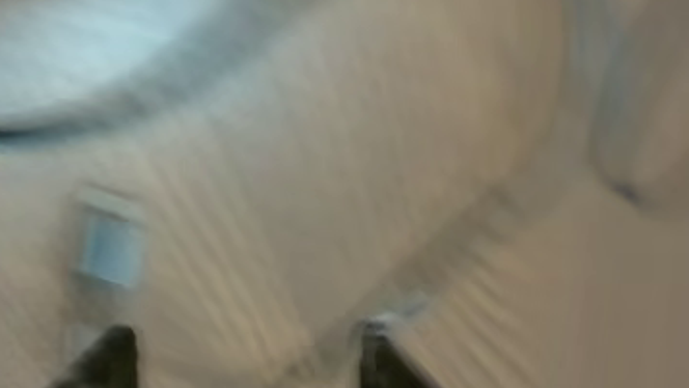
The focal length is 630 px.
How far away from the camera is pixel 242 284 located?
252 millimetres

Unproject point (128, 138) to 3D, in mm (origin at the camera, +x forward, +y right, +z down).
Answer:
(191, -68, -18)

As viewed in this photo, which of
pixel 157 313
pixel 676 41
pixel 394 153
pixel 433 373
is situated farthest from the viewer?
pixel 433 373

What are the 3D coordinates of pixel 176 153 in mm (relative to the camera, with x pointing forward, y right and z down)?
(204, -56, -13)

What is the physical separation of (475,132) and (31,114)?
18.3 cm

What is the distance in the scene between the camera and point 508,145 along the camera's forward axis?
297 mm

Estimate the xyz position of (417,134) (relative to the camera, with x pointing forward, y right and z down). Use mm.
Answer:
(261, 29, -25)

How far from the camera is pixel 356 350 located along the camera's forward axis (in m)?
0.31

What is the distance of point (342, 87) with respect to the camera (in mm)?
227

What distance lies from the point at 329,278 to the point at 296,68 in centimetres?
10.3

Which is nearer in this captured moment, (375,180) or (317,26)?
(317,26)

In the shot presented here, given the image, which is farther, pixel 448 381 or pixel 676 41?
pixel 448 381

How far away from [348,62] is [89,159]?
3.76 inches

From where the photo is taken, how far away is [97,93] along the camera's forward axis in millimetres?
178

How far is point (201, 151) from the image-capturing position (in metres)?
0.21

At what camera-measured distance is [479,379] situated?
1.302ft

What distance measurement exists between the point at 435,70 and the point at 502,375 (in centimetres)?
23.4

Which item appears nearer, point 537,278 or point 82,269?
point 82,269

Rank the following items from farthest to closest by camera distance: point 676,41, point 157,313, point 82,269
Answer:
point 676,41 → point 157,313 → point 82,269

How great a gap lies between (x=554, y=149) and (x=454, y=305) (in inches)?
3.69

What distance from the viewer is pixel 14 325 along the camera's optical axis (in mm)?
203

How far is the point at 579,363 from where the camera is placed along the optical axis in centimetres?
46.0

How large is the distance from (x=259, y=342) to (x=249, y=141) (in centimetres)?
10.0
